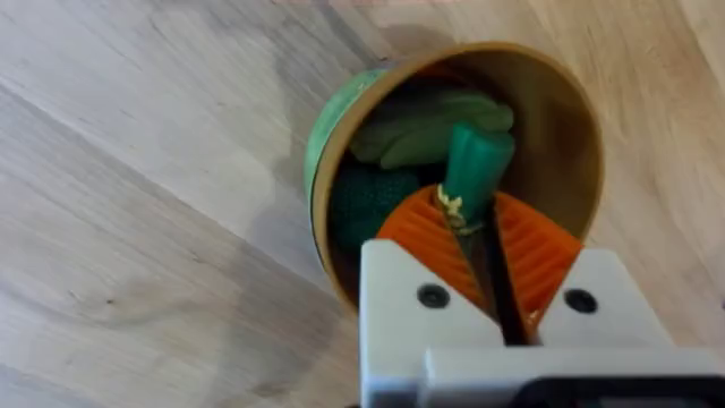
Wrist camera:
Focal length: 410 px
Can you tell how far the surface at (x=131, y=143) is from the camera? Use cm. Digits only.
21.4

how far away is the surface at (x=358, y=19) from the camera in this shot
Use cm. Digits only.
22.6

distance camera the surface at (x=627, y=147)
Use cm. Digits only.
30.6

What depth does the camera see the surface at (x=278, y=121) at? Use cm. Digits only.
23.2

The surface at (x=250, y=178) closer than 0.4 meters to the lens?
Yes

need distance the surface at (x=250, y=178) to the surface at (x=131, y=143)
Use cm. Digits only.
6.2

